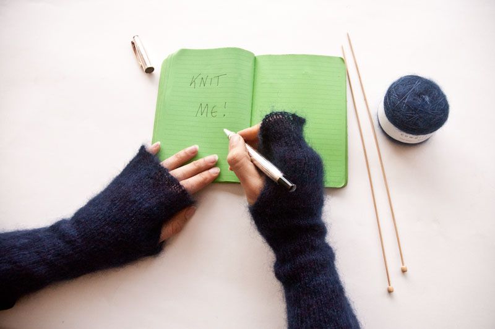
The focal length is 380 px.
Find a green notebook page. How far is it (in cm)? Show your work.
Location: (203, 101)
Edge pixels: (164, 158), (223, 48)
Apparent size = √((223 - 164)² + (158 - 48)²) = 125 px
Physical size ≈ 18.6 cm
Depth = focal length · physical size / apparent size = 380 · 18.6 / 125 = 56.5 cm
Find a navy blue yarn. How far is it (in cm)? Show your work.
Location: (416, 105)
Edge pixels: (387, 93), (446, 118)
Apparent size = √((446 - 387)² + (118 - 93)²) = 64 px
Physical size ≈ 8.3 cm
Depth = focal length · physical size / apparent size = 380 · 8.3 / 64 = 49.3 cm
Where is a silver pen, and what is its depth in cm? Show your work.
Location: (266, 166)
Edge pixels: (223, 129), (294, 190)
Apparent size = √((294 - 223)² + (190 - 129)²) = 94 px
Physical size ≈ 11.4 cm
Depth = focal length · physical size / apparent size = 380 · 11.4 / 94 = 46.1 cm
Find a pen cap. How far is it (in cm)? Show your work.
Location: (141, 54)
Edge pixels: (133, 36), (150, 72)
Apparent size = √((150 - 133)² + (72 - 36)²) = 40 px
Physical size ≈ 6.2 cm
Depth = focal length · physical size / apparent size = 380 · 6.2 / 40 = 58.9 cm
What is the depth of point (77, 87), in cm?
60.0
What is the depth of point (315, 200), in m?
0.475
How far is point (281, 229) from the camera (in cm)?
46.7
